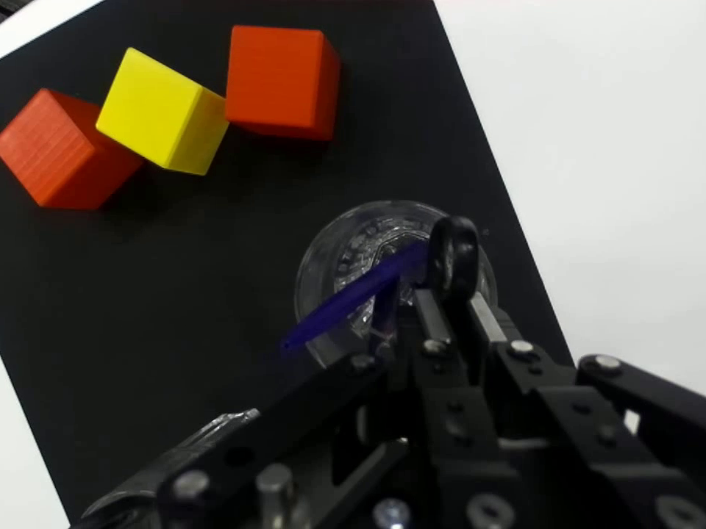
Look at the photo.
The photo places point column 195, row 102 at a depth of 0.273 meters.
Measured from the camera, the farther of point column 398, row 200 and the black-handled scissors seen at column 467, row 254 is point column 398, row 200.
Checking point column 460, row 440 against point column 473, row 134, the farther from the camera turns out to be point column 473, row 134.
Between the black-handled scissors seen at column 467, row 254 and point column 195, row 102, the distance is 0.187 meters.
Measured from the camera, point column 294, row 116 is 0.262 meters away.
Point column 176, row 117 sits 0.274 meters from the camera.
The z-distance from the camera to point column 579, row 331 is 0.299 meters.
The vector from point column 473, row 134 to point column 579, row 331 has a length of 0.132 meters.
